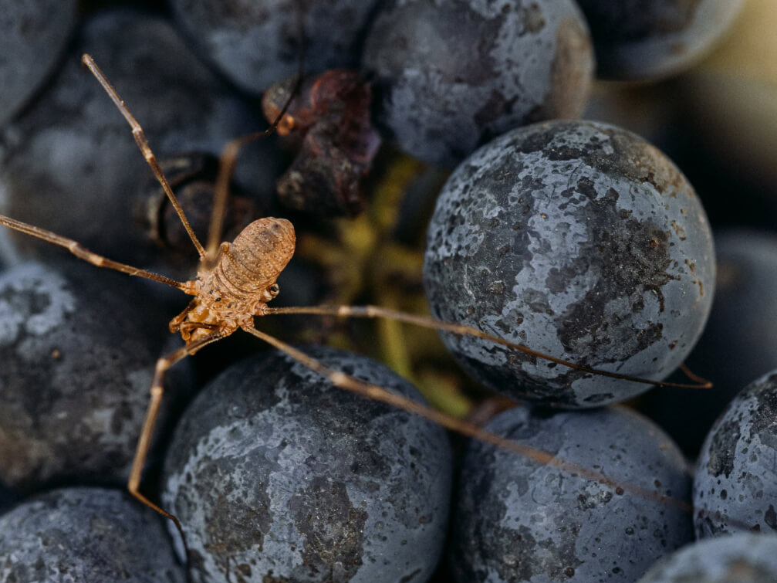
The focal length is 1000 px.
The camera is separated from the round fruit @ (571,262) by 4 cm.
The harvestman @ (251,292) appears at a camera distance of 5 cm.
